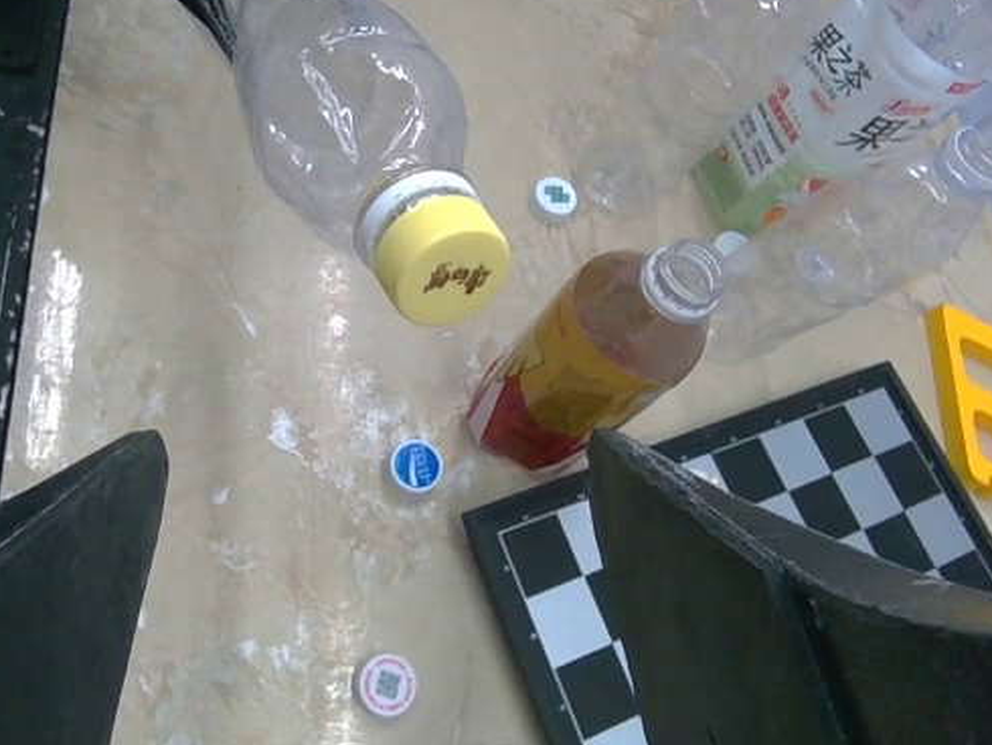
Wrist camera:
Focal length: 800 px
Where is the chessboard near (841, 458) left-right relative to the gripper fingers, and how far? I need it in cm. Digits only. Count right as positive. +27.8
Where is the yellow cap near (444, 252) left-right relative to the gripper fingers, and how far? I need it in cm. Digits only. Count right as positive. +1.5
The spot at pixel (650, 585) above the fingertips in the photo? no
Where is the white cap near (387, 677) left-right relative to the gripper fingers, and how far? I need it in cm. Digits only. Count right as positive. +0.4
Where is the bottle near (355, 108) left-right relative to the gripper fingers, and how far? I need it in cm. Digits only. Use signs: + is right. -0.5
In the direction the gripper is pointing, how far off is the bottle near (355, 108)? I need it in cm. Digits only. 9.0
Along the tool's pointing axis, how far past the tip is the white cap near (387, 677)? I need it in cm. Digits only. 4.5
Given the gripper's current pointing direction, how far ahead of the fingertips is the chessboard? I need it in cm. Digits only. 17.6
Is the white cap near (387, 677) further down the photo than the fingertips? yes
